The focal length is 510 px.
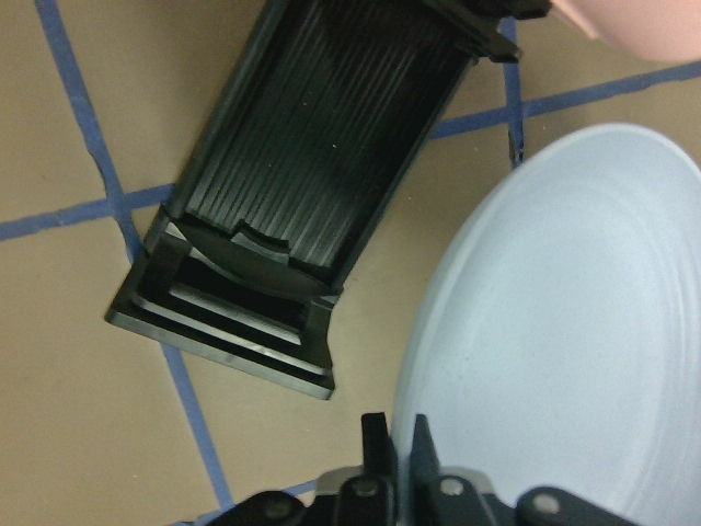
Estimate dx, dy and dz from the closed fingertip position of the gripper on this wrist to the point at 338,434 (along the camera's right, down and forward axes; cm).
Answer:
(-2.3, 6.7, 21.2)

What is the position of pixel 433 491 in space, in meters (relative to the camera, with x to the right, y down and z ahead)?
(0.018, 0.050, 0.112)

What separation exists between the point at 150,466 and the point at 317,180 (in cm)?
22.6

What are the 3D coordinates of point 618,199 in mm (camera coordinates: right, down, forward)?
(101, -25, 195)

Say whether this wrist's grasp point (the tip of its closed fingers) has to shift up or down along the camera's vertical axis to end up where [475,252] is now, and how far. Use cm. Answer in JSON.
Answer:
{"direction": "up", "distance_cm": 6.2}

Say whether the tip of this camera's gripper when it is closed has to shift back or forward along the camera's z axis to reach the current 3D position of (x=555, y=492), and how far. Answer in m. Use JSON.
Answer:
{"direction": "back", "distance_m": 0.050}

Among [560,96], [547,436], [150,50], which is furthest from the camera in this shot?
[560,96]

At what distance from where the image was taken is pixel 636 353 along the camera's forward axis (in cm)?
22.3

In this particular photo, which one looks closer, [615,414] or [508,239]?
[508,239]

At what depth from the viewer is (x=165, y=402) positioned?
1.086ft

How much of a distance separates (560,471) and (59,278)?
277 mm

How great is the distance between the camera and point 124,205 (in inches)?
11.18

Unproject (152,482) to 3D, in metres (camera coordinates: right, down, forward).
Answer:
(-0.138, 0.150, 0.349)

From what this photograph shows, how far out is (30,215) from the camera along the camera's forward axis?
0.28 meters

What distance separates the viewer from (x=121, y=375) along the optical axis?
31.8cm

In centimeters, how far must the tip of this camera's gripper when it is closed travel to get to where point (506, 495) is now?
6.7

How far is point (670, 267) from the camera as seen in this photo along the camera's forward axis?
8.63 inches

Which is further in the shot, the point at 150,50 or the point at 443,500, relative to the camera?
the point at 150,50

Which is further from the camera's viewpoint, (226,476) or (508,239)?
(226,476)

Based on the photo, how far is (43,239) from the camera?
281 mm

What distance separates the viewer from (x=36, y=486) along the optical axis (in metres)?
0.33

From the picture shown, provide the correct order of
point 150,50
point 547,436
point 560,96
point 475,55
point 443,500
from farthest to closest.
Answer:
point 560,96
point 475,55
point 150,50
point 547,436
point 443,500

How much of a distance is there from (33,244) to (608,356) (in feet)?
0.97

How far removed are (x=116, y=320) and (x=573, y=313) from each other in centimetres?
19.4

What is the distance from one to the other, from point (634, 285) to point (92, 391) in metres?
0.31

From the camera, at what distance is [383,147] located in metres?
0.29

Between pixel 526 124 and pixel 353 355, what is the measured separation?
190mm
